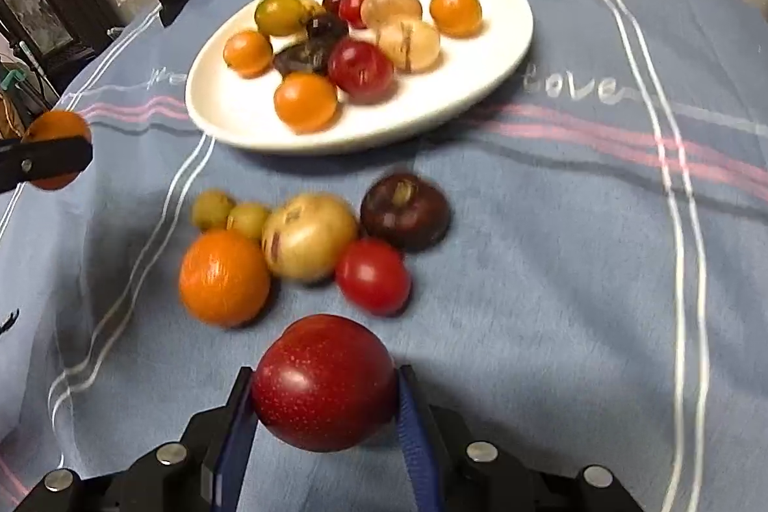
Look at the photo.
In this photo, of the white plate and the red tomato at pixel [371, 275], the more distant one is the white plate.
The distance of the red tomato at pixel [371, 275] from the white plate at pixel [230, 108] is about 185mm.
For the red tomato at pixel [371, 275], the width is 32mm.
